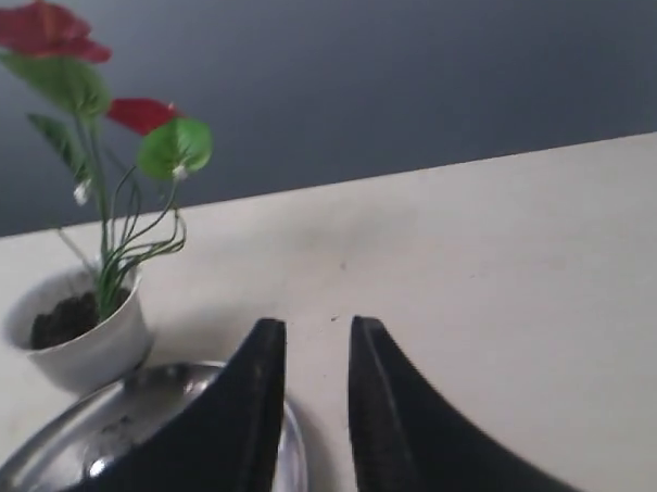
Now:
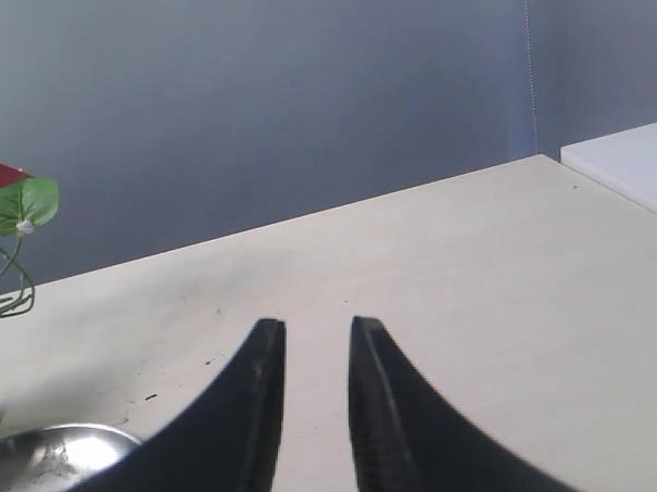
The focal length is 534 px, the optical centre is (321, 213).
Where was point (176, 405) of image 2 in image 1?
[305, 357]
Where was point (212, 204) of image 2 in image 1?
[331, 139]
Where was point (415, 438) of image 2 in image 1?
on the gripper
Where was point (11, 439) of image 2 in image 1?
[169, 367]
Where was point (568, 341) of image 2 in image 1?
out of view
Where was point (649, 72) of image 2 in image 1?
out of view
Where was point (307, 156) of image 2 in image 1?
[433, 97]
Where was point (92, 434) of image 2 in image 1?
hidden
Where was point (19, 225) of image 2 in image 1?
[175, 170]
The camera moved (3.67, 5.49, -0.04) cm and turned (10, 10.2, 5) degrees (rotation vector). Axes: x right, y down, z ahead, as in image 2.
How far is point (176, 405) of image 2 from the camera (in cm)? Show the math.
In image 1: (305, 357)
Lens distortion: small
With the camera's turn undone = (305, 357) rotated by (-10, -10.2, -5) degrees = (222, 473)
Parallax in y = 473 − 405 = 68 px
Pixels from centre = 473 − 213 = 260 px
Depth = (focal length × move down − pixels from centre × move ahead) ÷ parallax = (534 × 5.49 − 260 × (-0.04)) ÷ 68 = (2931.66 − (-10.4)) ÷ 68 = 2942.06 ÷ 68 = 43.3 cm
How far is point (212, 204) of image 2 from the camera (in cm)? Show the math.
In image 1: (331, 139)
Lens distortion: small
With the camera's turn undone = (331, 139) rotated by (-10, -10.2, -5) degrees = (233, 236)
Parallax in y = 236 − 204 = 32 px
Pixels from centre = 236 − 213 = 23 px
Depth = (focal length × move down − pixels from centre × move ahead) ÷ parallax = (534 × 5.49 − 23 × (-0.04)) ÷ 32 = (2931.66 − (-0.92)) ÷ 32 = 2932.58 ÷ 32 = 91.6 cm
